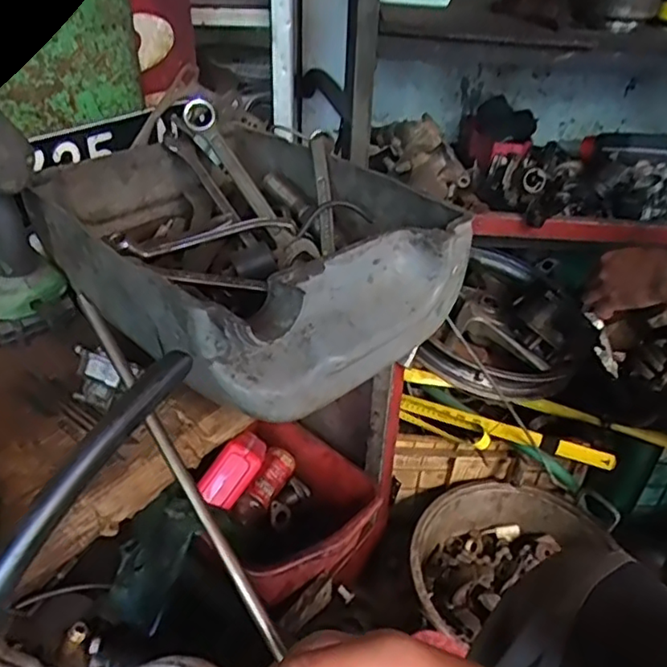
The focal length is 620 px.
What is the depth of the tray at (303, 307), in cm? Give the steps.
Endpoints: (22, 190), (456, 302)
Real size ~ 44.7 cm
Size in pixels = sqrt((456 - 22)**2 + (302 - 190)**2) = 448 px
Distance = focal length * real size / size in pixels = 620 * 44.7 / 448 = 61.9 cm
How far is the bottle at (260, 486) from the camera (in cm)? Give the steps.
Endpoints: (286, 450), (243, 524)
Real size ~ 13.4 cm
Size in pixels = sqrt((286 - 243)**2 + (524 - 450)**2) = 86 px
Distance = focal length * real size / size in pixels = 620 * 13.4 / 86 = 96.6 cm
